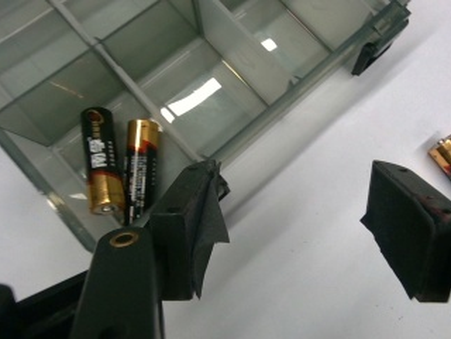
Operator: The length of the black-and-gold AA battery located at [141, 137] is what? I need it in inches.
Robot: 1.7 in.
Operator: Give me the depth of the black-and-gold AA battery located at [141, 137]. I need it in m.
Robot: 0.139 m or so.
